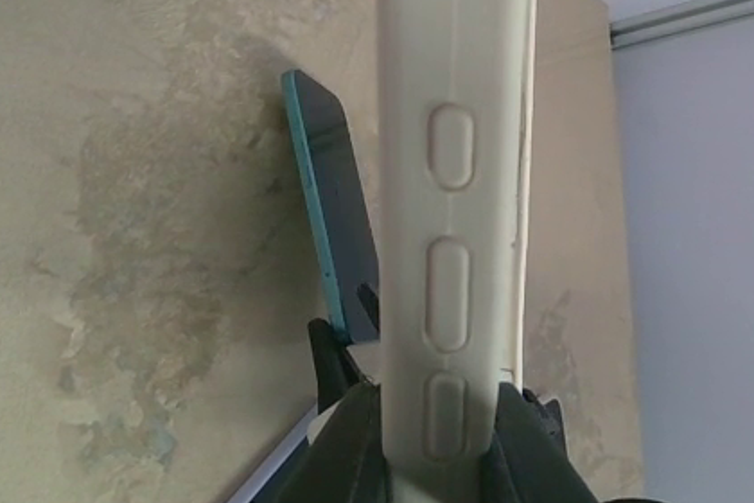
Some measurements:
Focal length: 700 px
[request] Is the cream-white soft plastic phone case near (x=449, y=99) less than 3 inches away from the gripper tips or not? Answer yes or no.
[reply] yes
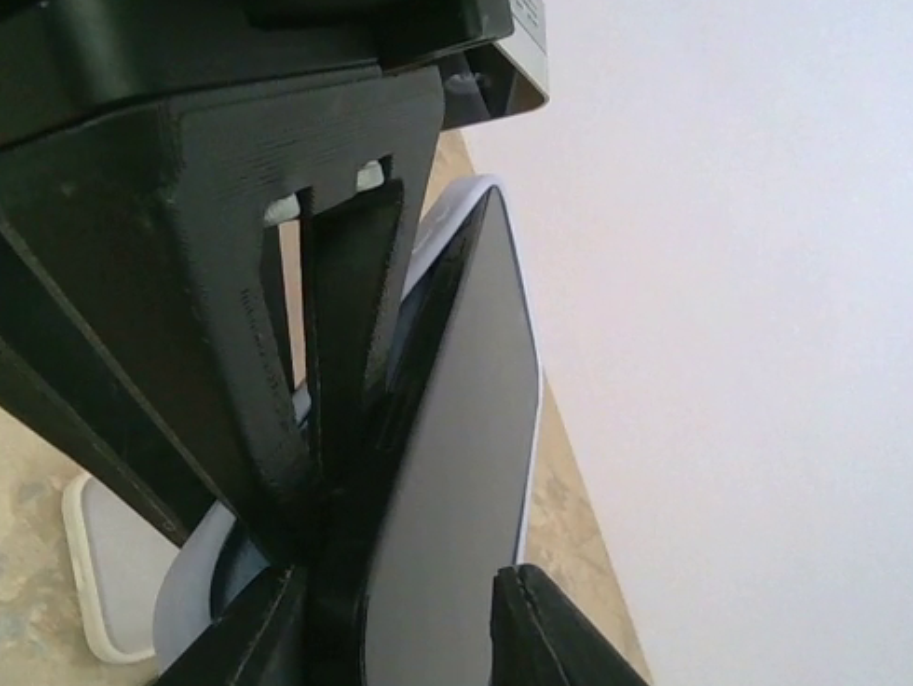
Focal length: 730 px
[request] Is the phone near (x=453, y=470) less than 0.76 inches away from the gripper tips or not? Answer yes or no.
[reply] no
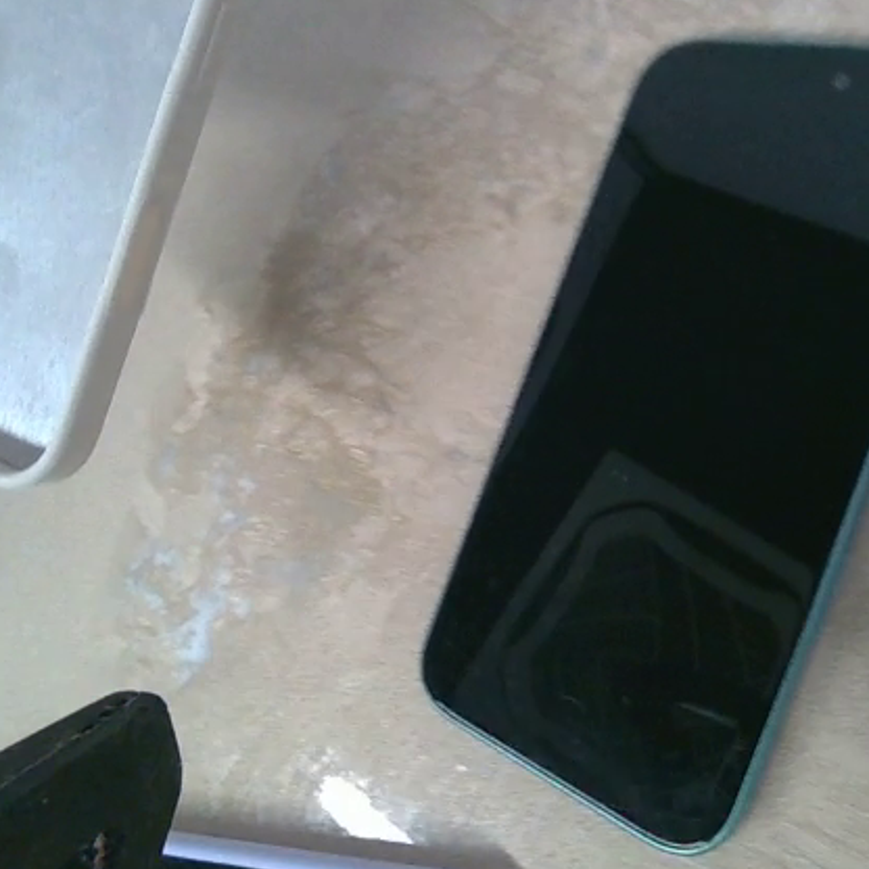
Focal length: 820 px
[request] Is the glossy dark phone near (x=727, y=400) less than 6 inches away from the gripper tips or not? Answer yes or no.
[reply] yes
